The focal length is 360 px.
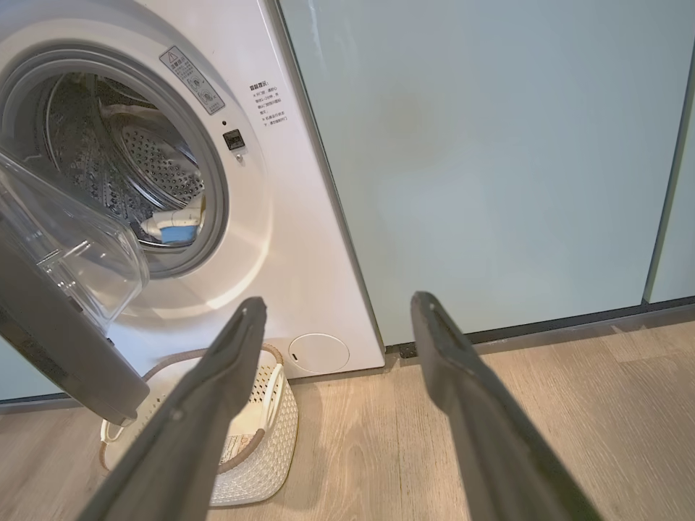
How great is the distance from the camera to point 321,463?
544 mm

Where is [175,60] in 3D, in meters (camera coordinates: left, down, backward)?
(0.189, -0.219, -0.373)

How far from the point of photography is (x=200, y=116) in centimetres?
41.0

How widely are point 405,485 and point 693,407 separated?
0.417m

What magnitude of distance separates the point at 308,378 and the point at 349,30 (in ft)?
1.931

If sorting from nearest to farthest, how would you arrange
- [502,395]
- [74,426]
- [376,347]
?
[502,395] → [376,347] → [74,426]

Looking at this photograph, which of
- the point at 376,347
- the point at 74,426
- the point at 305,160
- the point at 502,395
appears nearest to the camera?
the point at 502,395

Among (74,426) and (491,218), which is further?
(74,426)

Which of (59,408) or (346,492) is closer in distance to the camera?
(346,492)

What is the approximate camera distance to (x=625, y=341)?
1.928 feet

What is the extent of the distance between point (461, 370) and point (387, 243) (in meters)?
0.413

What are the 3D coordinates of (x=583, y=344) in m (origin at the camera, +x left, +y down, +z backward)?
(-0.403, 0.145, -0.603)

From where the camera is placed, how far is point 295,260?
0.504 meters

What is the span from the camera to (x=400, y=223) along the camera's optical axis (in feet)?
1.524

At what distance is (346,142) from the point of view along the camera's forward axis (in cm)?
40.5

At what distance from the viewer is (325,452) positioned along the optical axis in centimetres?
55.7

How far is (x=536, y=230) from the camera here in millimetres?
467

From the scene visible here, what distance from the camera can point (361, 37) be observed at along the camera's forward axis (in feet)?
1.131

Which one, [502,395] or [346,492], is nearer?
[502,395]

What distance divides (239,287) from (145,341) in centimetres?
23.9

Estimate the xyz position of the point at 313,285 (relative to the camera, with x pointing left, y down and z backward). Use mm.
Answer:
(53, 38, -529)

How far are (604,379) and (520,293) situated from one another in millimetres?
196

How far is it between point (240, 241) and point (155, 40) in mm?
260
